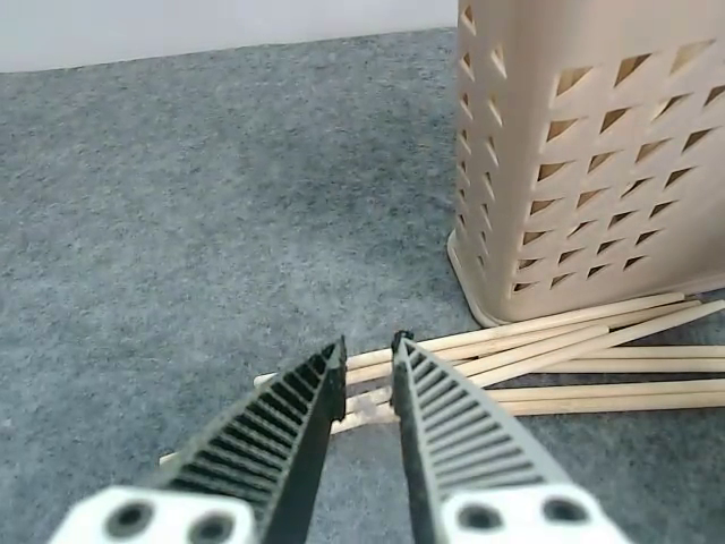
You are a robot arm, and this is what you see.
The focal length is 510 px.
**Question:** Find the distance between the beige perforated plastic basket near (588, 147) and the camera. Use inches. Tell me briefly.
**Answer:** 6.1 inches from the camera.

**Question:** What is the distance between the camera and the point at (604, 244), in inches? Tell me briefly.
**Answer:** It's 7.7 inches away.

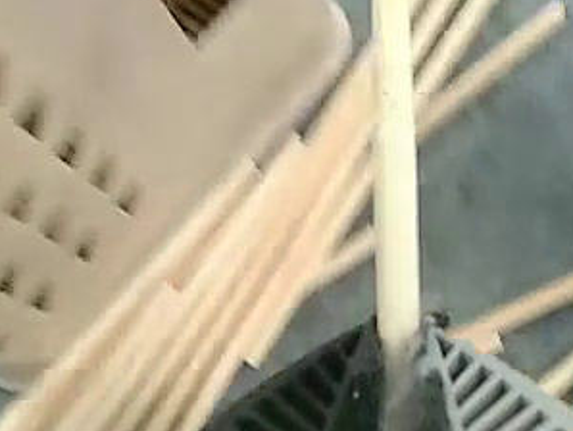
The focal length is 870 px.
**Question:** Find the distance between the point at (154, 60) and the camera. Use inches. Tell me briefly.
**Answer:** 7.8 inches from the camera.

**Question:** What is the distance between the camera and the point at (193, 345), in inches? Tell me briefly.
**Answer:** It's 9.3 inches away.

